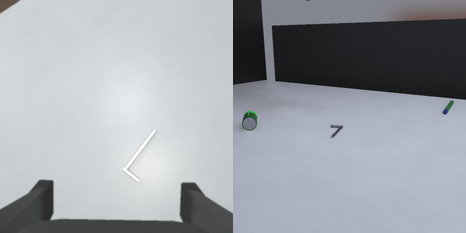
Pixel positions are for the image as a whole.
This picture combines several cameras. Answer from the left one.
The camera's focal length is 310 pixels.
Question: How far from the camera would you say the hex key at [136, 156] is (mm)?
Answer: 381

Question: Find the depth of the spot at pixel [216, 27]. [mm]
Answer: 404

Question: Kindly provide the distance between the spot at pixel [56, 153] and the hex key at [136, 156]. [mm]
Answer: 102

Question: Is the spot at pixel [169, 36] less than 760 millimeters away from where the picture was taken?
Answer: Yes

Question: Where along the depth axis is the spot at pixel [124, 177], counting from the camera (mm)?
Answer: 382

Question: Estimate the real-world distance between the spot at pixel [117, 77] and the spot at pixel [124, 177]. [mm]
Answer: 129

